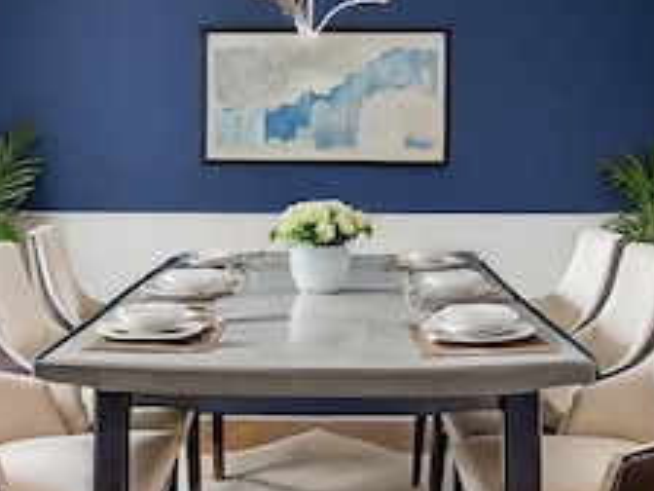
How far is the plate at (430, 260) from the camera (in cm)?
417.2
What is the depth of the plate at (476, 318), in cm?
275.2
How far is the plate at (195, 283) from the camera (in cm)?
353.3
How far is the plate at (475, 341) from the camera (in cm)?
265.6
